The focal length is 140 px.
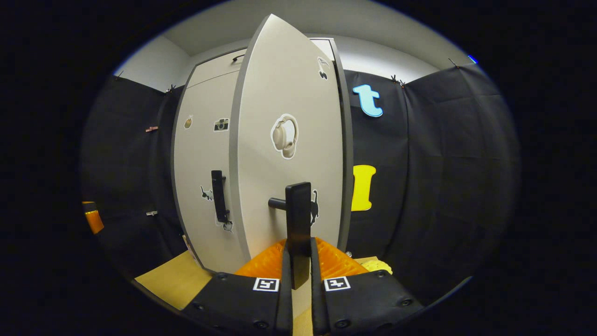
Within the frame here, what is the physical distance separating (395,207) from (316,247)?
710mm

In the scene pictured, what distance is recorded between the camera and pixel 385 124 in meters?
0.547

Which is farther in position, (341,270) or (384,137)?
(384,137)

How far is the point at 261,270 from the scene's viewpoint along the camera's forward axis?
0.251 ft

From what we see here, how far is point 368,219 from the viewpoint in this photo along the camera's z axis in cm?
63.5

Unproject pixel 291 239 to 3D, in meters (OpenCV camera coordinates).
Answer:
(-0.006, 0.054, 0.103)

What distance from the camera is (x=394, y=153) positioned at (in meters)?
0.567

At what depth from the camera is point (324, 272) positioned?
2.92 inches

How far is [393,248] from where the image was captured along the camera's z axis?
1.871 ft

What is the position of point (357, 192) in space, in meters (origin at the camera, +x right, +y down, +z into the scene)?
(0.273, 0.073, 0.617)

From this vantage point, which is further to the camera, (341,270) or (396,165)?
(396,165)

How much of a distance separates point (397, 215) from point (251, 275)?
2.639 ft

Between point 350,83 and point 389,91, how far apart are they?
0.823 ft

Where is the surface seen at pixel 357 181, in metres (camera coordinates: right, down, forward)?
(0.266, 0.013, 0.609)

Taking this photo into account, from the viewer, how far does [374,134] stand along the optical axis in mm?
565

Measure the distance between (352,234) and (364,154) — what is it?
47.0 centimetres

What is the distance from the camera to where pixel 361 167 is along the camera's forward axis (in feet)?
1.951

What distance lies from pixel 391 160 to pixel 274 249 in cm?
69.0

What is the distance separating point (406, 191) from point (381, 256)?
1.642 feet

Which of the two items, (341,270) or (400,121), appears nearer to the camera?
(341,270)

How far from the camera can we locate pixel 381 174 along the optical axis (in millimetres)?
593
